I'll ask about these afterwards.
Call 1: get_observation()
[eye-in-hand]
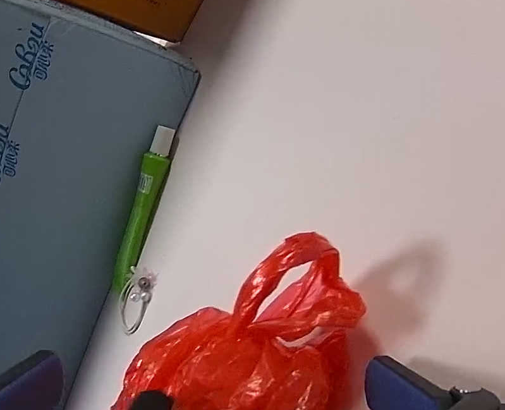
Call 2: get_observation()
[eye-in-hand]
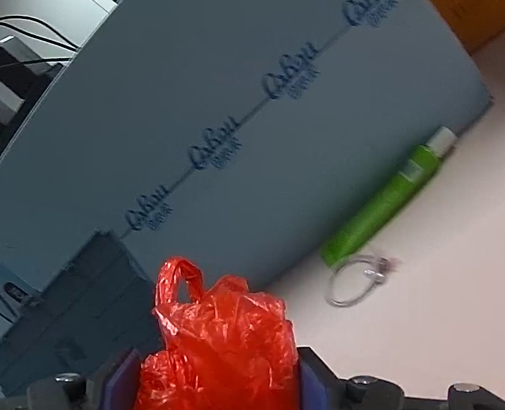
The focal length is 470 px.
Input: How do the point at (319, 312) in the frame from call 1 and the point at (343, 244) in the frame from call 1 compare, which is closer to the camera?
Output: the point at (319, 312) in the frame from call 1
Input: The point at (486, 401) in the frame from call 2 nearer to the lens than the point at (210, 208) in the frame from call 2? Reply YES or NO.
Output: YES
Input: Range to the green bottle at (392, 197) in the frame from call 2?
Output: 0.37 meters
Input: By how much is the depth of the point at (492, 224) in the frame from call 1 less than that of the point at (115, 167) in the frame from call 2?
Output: 0.25 meters
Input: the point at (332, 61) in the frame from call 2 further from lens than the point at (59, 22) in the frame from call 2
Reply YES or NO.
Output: NO
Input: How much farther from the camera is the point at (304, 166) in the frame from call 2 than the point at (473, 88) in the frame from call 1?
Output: 0.23 meters
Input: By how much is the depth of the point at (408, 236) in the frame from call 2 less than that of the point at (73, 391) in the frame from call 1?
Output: 0.12 meters
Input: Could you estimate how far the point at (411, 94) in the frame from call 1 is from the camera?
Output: 0.18 meters
